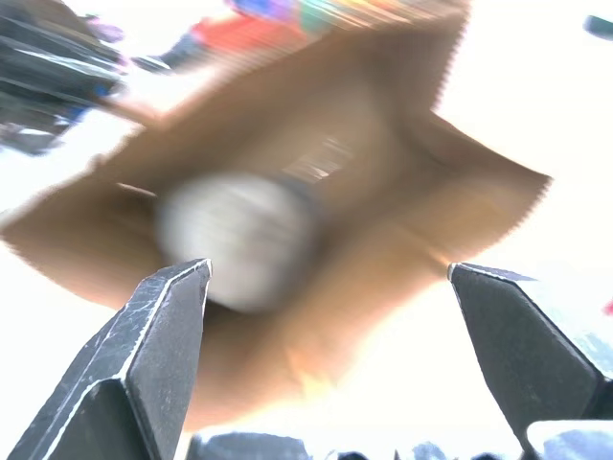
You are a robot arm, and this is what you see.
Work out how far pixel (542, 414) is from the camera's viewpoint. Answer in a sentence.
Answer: The z-distance from the camera to pixel (542, 414) is 6.8 cm.
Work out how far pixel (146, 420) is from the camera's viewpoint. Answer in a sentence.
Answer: The z-distance from the camera to pixel (146, 420) is 6.0 cm.
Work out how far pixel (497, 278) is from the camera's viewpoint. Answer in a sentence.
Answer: The z-distance from the camera to pixel (497, 278) is 8.1 cm.
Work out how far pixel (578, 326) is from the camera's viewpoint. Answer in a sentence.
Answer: The z-distance from the camera to pixel (578, 326) is 6.3 cm.
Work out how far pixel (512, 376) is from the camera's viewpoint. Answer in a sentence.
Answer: The z-distance from the camera to pixel (512, 376) is 7.6 cm.
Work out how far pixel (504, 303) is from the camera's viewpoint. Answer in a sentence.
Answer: The z-distance from the camera to pixel (504, 303) is 7.8 cm.
